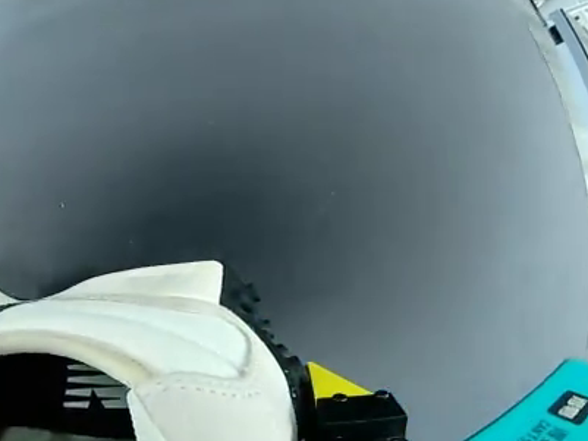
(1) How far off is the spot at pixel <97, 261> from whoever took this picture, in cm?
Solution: 17.9cm.
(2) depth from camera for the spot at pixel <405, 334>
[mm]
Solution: 222mm.
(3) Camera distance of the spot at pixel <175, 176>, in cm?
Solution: 19.8cm.
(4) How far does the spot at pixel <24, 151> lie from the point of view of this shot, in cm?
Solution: 17.2cm.
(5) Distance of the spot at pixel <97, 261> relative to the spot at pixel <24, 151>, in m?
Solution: 0.117m.
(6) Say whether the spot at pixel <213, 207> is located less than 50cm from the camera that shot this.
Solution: Yes.
